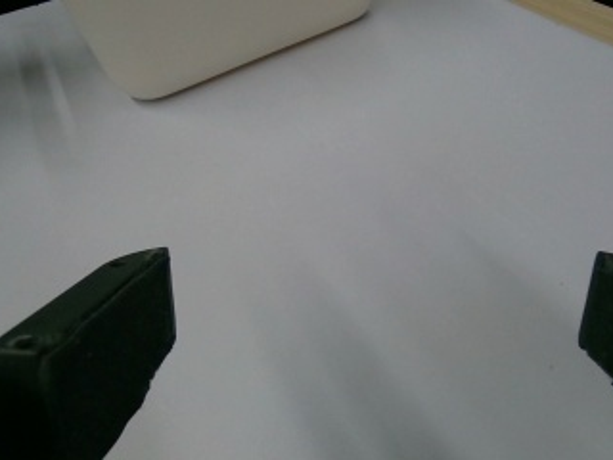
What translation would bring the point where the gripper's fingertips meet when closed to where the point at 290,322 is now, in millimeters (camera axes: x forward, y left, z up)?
(97, 24, -40)

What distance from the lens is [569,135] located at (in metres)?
0.26

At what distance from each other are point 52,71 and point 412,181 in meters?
0.36

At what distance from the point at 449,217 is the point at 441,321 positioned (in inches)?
2.54

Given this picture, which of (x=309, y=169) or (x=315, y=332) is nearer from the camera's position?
(x=315, y=332)

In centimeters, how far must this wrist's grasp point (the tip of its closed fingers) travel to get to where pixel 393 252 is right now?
11.7

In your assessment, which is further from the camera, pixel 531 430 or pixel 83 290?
pixel 531 430

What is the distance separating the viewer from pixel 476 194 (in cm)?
24.0

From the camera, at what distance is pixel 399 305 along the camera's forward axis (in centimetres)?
20.4

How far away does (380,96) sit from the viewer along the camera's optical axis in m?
0.31

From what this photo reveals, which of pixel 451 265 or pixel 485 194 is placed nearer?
pixel 451 265

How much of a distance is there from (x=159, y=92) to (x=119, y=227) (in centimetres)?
12.6

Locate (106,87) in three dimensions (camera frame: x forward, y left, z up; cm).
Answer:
(37.3, 17.3, 12.4)

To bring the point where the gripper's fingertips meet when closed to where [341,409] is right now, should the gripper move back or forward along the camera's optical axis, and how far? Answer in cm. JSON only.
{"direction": "forward", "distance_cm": 6.8}

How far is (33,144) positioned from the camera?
1.097 ft

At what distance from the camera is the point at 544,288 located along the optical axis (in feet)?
0.65

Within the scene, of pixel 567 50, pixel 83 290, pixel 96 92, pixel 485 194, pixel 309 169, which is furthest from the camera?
pixel 96 92

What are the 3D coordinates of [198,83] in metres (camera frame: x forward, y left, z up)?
(0.356, 0.090, 0.123)

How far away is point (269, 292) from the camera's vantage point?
0.22 meters

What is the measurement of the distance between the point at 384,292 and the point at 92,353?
16.3cm

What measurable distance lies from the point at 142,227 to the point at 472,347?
0.660 feet

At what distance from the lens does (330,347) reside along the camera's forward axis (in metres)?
0.20

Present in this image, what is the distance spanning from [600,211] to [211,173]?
0.24m

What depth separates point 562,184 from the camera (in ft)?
0.77

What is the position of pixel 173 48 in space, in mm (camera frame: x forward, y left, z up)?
(314, 98, 134)

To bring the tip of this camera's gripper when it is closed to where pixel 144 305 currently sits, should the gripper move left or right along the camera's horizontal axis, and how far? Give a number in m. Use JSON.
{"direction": "left", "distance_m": 0.046}

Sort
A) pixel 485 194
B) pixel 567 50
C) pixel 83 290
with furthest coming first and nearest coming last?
1. pixel 567 50
2. pixel 485 194
3. pixel 83 290
